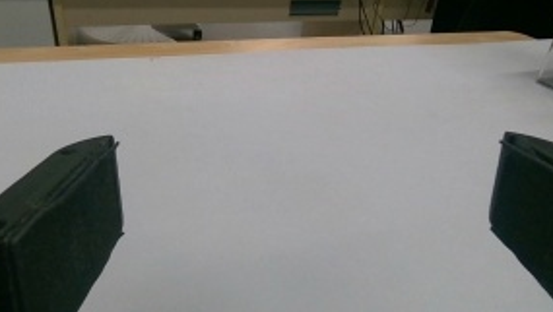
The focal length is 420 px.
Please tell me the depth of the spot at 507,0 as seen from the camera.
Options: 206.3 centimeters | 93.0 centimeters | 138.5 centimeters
138.5 centimeters
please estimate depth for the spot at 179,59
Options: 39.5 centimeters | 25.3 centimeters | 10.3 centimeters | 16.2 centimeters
39.5 centimeters
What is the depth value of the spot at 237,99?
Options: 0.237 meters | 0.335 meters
0.335 meters
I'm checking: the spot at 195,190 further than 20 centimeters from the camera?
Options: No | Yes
Yes
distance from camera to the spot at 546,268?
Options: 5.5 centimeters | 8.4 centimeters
8.4 centimeters
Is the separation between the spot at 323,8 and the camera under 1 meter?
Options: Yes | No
No
